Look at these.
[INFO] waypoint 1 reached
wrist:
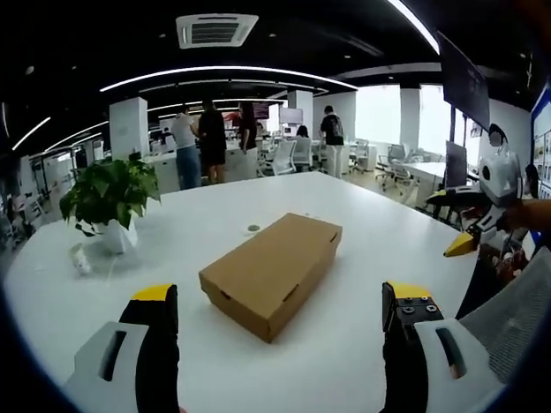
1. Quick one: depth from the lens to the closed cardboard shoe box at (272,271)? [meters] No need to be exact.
About 0.3 m
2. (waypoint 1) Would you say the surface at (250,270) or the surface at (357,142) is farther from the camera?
The surface at (357,142)
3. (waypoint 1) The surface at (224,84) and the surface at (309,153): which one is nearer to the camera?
The surface at (309,153)
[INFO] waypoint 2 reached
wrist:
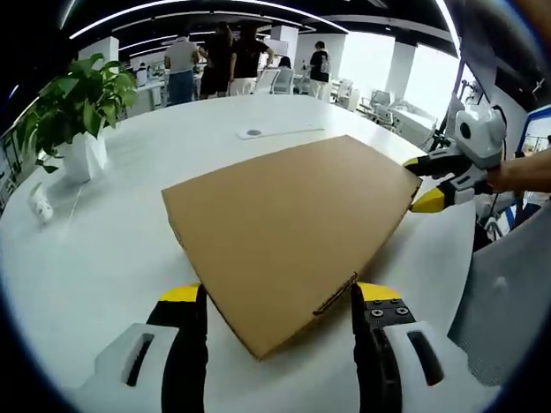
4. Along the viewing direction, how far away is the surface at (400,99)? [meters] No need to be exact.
About 3.1 m
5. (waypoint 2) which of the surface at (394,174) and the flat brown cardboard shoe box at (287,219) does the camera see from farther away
The surface at (394,174)
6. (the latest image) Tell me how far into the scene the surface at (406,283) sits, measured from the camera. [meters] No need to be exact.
About 0.2 m
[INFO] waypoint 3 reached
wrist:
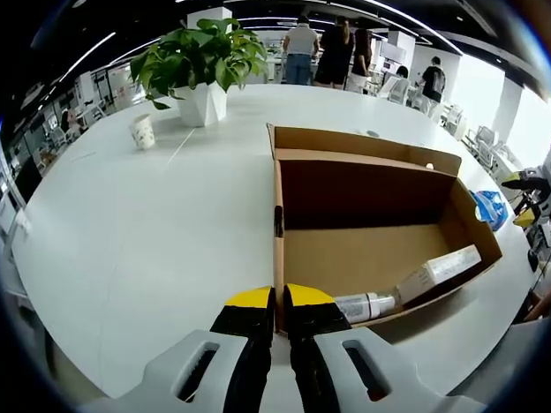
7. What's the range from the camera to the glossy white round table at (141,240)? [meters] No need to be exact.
About 0.2 m
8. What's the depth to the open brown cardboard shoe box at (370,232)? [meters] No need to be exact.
About 0.2 m
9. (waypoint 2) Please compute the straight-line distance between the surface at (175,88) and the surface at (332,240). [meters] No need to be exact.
About 2.8 m
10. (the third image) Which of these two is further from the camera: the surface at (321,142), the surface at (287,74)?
The surface at (287,74)
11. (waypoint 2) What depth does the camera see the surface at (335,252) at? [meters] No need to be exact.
About 0.1 m
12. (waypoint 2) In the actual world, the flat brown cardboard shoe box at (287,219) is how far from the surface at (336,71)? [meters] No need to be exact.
About 6.2 m
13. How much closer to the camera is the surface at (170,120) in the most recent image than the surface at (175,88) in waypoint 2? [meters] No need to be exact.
1.4 m
